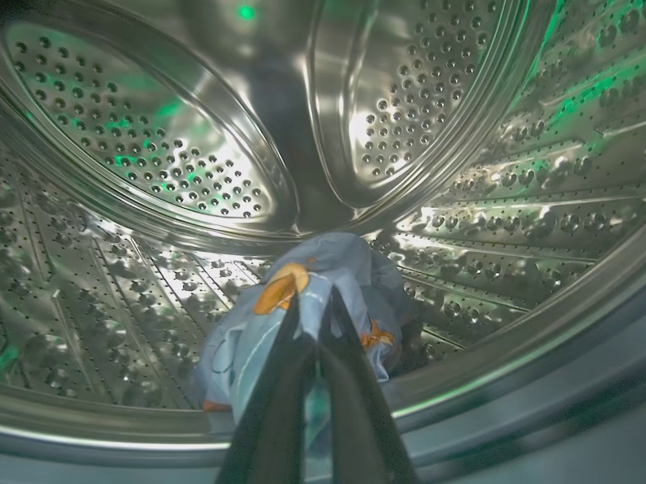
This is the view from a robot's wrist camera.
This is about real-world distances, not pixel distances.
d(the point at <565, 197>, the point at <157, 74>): 36.1 cm.
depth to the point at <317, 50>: 29.2 cm.
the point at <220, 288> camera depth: 35.0 cm.
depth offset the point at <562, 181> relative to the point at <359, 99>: -8.4 cm.
